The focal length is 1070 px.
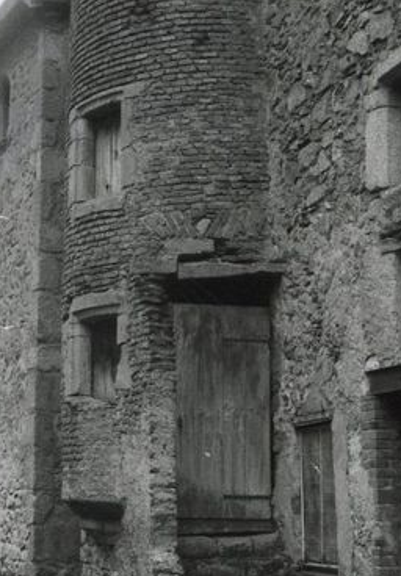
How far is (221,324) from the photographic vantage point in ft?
28.5

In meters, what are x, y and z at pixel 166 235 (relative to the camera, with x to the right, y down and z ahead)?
(-0.27, -0.42, 8.67)

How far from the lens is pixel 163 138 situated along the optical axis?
886 centimetres

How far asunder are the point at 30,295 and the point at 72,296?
1.72 metres

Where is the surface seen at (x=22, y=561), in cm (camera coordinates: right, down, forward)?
(-180, 276, 1059)

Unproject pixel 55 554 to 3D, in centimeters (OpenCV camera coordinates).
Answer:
(-143, 264, 1038)

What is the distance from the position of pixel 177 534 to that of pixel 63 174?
172 inches

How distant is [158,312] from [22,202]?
140 inches

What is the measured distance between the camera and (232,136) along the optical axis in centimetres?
883

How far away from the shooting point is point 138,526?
831 cm

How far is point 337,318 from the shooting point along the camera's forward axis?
7.73 meters

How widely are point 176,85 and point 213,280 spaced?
1673mm

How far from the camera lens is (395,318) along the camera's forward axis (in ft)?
23.0

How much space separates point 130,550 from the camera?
842 cm

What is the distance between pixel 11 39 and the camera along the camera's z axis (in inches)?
477

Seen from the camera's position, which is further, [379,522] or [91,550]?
[91,550]

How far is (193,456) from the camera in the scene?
8.53 meters

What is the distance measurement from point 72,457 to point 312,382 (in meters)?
2.47

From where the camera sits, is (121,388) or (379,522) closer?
(379,522)

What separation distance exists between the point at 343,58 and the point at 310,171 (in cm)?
88

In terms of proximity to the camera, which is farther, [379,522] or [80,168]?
[80,168]
